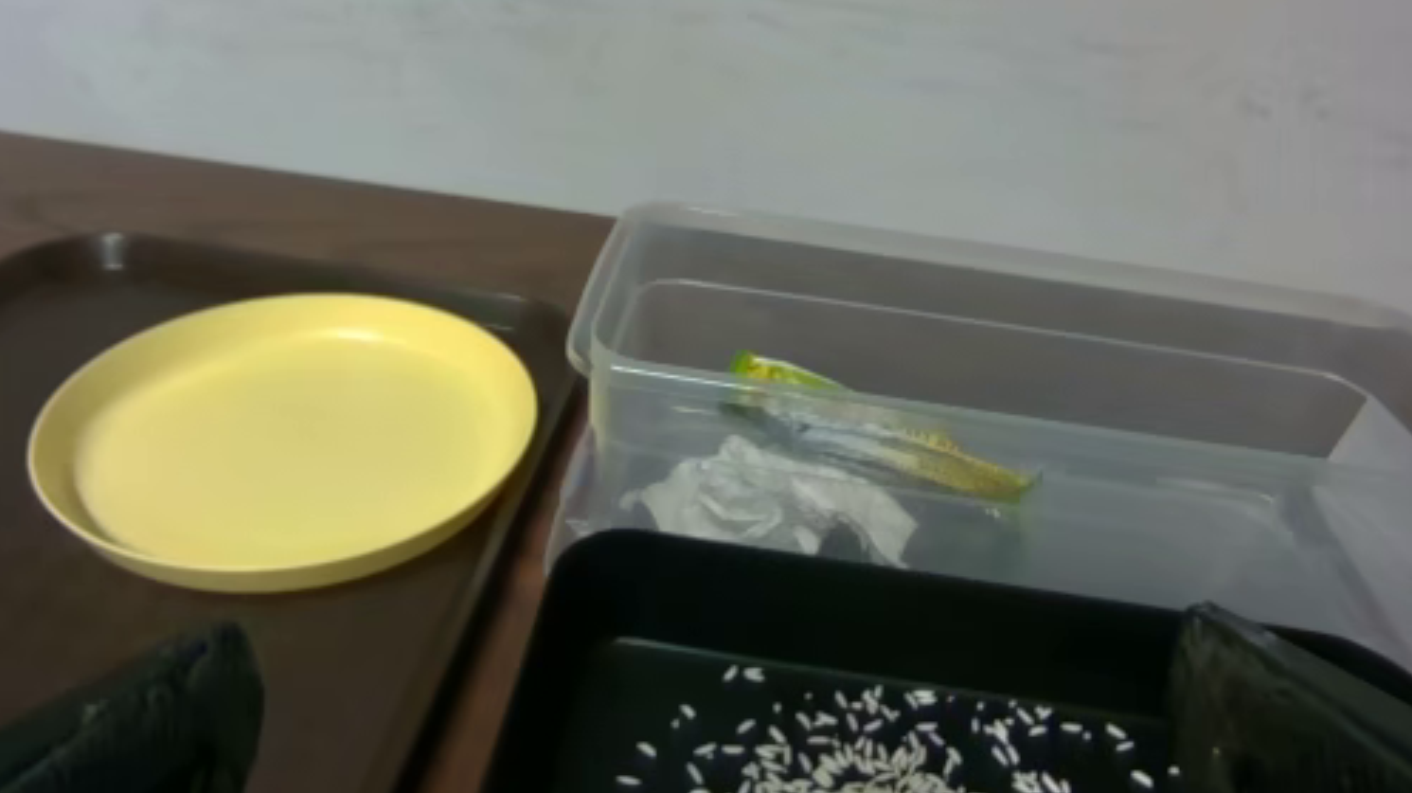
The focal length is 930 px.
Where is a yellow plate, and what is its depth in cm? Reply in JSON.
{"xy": [288, 436], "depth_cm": 37.7}
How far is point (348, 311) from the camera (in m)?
0.44
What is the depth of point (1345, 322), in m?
0.38
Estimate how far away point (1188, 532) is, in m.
0.32
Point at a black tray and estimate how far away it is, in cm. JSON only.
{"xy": [674, 606], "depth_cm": 30.5}
